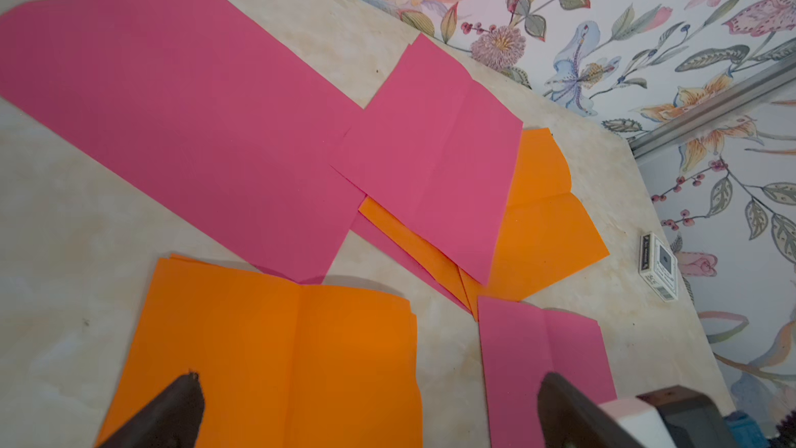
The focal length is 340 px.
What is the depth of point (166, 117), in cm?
28.0
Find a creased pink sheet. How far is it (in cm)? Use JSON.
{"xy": [135, 63], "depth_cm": 28.5}
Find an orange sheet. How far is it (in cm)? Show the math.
Pixel: (302, 357)
Opposite edges: (118, 385), (416, 385)
Span in pixels = 416 - 118 = 298 px
Actual span ≈ 20.6 cm
Distance from the camera = focal length · actual span / span in pixels = 340 · 20.6 / 298 = 23.5 cm
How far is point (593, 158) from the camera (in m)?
0.64
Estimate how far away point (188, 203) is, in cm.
26.2
